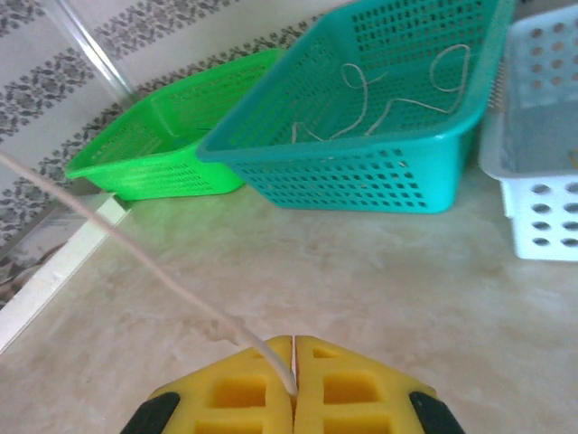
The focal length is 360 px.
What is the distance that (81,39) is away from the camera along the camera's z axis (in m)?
0.745

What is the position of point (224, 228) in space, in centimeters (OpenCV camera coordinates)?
(-7.8, 0.9, 43.1)

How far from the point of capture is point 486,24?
42.6 cm

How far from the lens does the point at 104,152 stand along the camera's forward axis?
2.099 ft

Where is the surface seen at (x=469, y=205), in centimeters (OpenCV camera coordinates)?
(15.0, -1.3, 29.5)

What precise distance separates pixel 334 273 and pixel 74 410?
0.272 meters

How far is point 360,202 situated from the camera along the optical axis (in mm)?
325

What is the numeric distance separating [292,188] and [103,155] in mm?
454

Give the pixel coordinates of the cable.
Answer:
[287,371]

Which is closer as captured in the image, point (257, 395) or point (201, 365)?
point (257, 395)

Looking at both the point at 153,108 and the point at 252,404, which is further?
the point at 153,108

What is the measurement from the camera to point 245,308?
0.323 m

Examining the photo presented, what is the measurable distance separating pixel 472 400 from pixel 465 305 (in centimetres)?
6.2

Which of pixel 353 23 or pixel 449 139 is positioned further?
pixel 353 23

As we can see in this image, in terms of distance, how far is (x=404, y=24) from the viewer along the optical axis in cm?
47.4

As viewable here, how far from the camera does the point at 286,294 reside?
12.36 inches

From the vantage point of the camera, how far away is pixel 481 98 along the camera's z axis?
213mm

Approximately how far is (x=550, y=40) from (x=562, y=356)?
26.5cm
